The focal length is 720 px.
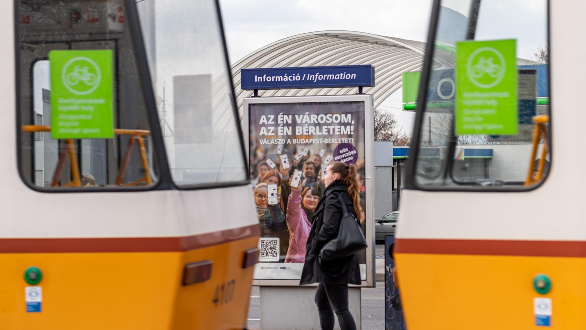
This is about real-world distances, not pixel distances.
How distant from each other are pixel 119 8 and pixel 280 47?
30.0 meters

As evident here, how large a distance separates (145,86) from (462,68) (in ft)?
4.67

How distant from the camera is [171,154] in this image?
3461 mm

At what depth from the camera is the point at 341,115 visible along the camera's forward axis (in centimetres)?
786

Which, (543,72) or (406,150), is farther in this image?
(406,150)

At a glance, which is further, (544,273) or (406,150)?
(406,150)

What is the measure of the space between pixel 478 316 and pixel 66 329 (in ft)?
5.88

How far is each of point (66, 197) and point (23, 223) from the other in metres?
0.22

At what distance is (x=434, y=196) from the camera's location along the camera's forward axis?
3008mm

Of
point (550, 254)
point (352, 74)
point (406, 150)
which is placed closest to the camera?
point (550, 254)

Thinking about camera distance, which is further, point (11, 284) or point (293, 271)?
point (293, 271)

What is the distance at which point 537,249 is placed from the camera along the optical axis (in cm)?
283

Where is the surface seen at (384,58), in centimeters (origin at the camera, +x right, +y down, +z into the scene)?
(476, -553, 3775)

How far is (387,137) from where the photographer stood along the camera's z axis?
60.0 meters

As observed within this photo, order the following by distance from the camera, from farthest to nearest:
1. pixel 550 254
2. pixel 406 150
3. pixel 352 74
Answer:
pixel 406 150, pixel 352 74, pixel 550 254

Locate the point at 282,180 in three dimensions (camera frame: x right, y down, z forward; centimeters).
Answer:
(-11, 17, 809)

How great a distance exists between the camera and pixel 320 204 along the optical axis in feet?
22.2

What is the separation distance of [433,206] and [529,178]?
40 cm

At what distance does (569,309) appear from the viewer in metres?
2.79

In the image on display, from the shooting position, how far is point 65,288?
10.6 feet

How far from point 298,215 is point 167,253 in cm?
498

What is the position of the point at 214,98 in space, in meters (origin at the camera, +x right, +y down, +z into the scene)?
(-0.44, -0.37, 4.05)

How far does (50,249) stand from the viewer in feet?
10.6
